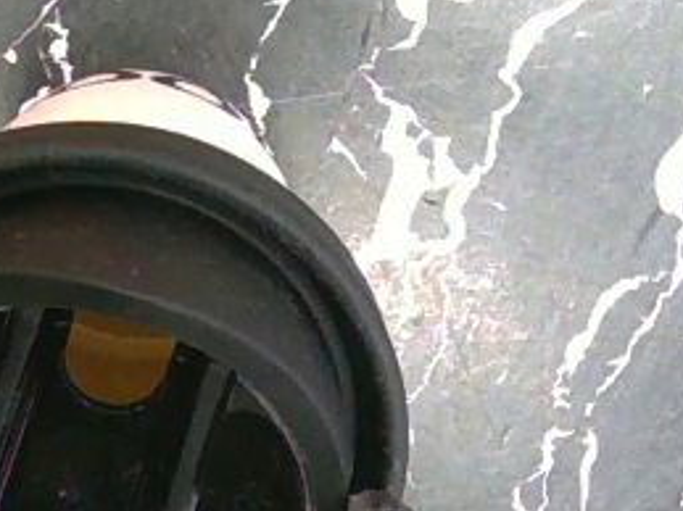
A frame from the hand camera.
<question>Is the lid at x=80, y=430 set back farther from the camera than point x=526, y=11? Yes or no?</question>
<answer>No</answer>
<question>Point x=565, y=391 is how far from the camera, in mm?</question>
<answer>284 millimeters</answer>
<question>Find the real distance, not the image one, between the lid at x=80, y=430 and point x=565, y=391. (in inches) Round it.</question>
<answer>7 inches</answer>
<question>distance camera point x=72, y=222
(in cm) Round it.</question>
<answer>13 centimeters</answer>
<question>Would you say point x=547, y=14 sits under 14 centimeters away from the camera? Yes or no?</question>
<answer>No</answer>
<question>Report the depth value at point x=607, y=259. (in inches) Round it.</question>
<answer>11 inches</answer>
